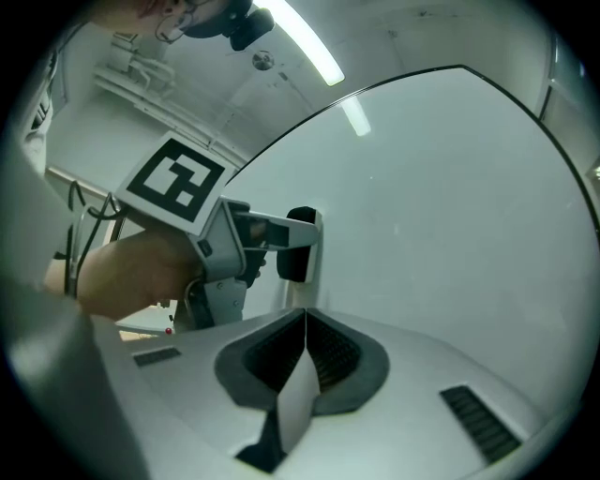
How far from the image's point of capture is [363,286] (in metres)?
0.158

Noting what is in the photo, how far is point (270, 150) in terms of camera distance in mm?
438

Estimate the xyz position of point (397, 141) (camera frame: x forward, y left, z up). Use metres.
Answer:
(0.172, -0.152, 0.152)

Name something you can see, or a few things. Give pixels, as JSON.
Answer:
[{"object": "eraser", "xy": [300, 246]}]

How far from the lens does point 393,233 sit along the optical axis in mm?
152

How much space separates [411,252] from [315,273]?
128 mm

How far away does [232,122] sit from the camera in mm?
1587

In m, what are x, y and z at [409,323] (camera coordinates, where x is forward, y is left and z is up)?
(0.114, -0.114, -0.091)

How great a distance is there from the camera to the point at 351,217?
0.193 m

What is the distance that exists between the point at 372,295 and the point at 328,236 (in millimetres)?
101

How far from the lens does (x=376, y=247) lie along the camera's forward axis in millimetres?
161

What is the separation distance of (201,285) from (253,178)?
1.425 feet

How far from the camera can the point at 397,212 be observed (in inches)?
6.06

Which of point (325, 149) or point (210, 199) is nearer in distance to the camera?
point (210, 199)

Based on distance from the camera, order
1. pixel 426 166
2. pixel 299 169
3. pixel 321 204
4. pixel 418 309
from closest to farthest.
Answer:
pixel 418 309 < pixel 426 166 < pixel 321 204 < pixel 299 169

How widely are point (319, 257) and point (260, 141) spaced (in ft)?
7.887

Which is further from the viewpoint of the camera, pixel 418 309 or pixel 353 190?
pixel 353 190

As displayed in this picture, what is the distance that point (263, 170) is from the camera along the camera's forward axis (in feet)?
1.358
